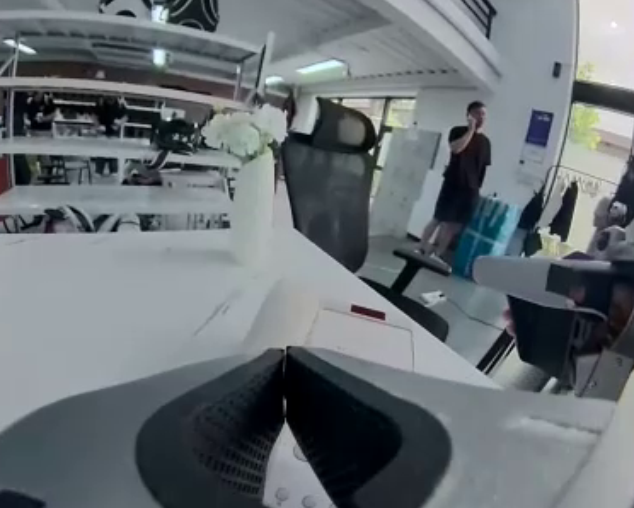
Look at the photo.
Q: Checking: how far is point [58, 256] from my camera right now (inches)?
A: about 12.4 inches
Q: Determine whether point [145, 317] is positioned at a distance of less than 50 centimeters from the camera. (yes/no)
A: yes
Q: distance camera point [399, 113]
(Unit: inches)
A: about 162.1 inches
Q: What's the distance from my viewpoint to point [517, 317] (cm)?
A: about 19.1 centimeters
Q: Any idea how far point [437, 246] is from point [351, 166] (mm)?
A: about 2182 millimeters
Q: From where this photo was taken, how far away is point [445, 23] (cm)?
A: about 189.4 centimeters
